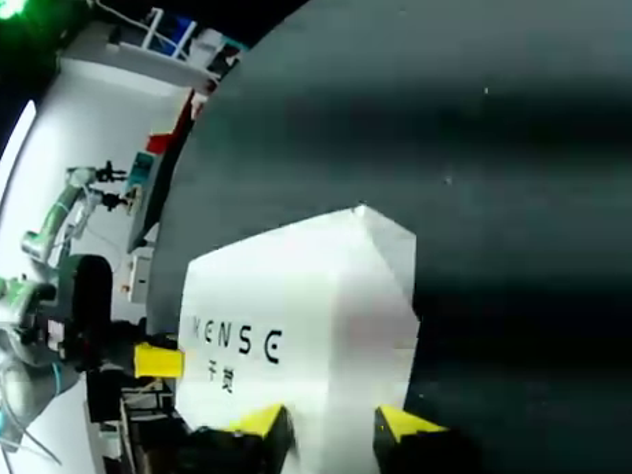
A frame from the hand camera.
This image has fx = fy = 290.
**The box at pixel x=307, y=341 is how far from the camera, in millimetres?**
105mm

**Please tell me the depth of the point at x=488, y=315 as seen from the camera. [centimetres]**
9.6cm

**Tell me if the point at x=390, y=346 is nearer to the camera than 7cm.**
no

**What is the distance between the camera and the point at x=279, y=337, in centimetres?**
11.8cm

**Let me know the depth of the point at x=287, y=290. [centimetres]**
12.2cm

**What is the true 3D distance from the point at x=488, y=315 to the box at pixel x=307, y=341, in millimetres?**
73mm

